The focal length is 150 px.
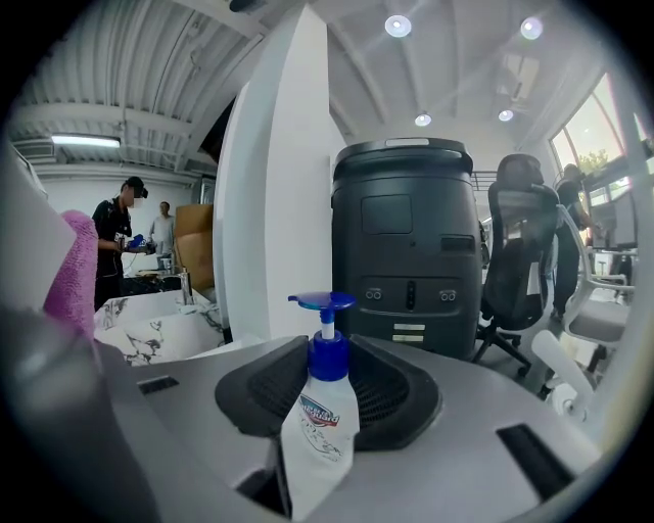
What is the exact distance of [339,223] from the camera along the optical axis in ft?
1.669

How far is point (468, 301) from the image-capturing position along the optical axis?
37.9 centimetres

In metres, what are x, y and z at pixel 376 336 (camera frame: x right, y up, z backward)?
(0.160, -0.251, -0.469)

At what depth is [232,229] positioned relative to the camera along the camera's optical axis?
345 mm

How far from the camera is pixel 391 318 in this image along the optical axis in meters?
0.451

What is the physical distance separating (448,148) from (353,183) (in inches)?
12.66

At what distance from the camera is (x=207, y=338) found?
407mm

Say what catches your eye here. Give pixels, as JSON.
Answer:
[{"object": "soap dispenser", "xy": [321, 419]}]

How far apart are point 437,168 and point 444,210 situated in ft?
0.466

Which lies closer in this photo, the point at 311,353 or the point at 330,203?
the point at 311,353

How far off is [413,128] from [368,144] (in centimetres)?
527.3

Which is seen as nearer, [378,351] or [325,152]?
[378,351]

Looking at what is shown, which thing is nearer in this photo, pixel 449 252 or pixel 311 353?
pixel 311 353

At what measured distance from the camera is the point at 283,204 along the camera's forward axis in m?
0.304

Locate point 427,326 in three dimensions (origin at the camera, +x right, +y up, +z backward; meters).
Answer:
(0.311, -0.205, -0.414)

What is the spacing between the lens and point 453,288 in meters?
0.391

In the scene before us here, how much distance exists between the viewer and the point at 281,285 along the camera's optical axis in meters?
0.307

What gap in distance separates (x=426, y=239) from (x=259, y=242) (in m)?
0.444
